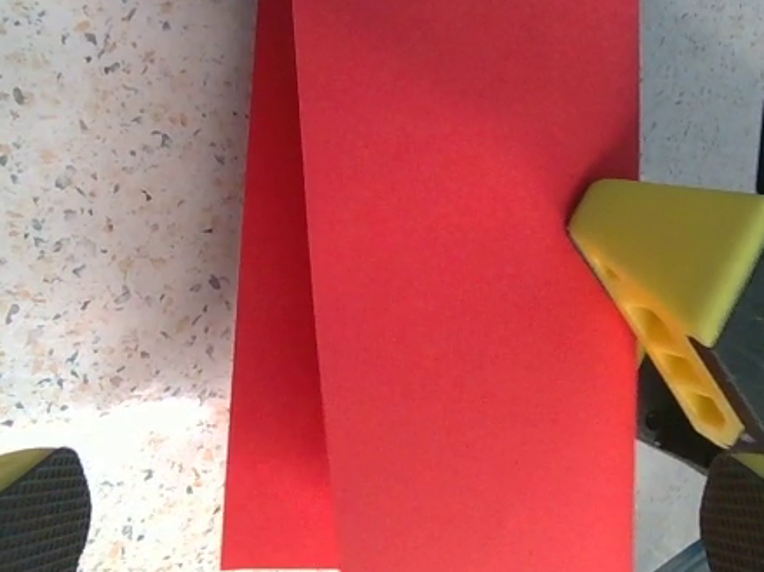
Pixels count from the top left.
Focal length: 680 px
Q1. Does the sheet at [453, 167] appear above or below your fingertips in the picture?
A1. above

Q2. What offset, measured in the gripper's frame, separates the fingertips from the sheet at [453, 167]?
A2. right 11 millimetres, up 25 millimetres, forward 55 millimetres

